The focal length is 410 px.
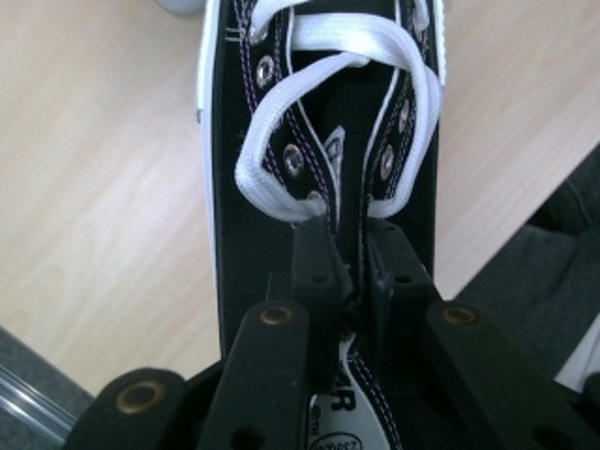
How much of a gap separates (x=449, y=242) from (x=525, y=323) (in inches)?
6.21

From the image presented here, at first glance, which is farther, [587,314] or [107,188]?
[587,314]

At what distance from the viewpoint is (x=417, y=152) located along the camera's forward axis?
0.451ft

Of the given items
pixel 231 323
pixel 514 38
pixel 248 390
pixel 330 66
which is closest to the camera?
pixel 248 390

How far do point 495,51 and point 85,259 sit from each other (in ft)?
1.135

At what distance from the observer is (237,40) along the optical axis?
13.3 centimetres

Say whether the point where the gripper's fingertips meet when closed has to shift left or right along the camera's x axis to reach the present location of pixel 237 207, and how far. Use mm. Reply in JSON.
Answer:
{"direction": "left", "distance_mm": 35}

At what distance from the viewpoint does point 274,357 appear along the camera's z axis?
0.065 meters

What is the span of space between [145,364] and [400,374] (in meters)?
0.306

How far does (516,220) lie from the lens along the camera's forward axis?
0.305 m

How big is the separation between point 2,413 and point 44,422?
0.109m

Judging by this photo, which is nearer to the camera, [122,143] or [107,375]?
[122,143]

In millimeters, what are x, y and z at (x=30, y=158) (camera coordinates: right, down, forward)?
(-203, -50, 308)

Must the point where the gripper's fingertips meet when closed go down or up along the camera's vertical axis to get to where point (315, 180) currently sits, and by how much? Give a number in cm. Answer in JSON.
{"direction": "up", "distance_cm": 2.2}

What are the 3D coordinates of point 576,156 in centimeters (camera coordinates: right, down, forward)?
(20.6, -5.1, 29.8)

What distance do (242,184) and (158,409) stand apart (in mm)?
81

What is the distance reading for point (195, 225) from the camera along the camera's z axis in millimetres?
314

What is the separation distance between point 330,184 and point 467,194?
0.207m

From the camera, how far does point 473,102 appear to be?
0.295 m

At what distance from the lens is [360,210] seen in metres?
0.132

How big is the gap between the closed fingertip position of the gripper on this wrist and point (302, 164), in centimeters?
3.7

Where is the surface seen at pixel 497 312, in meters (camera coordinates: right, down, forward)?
(0.196, 0.086, 0.398)

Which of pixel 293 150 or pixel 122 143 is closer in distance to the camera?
pixel 293 150

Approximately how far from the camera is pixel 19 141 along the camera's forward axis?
0.306 meters

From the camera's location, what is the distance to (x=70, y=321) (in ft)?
1.073

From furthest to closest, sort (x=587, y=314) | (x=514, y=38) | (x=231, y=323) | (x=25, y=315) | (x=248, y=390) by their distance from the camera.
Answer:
(x=587, y=314), (x=25, y=315), (x=514, y=38), (x=231, y=323), (x=248, y=390)

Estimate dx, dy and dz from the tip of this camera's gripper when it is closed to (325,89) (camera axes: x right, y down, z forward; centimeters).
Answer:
(-0.3, -5.3, 2.3)
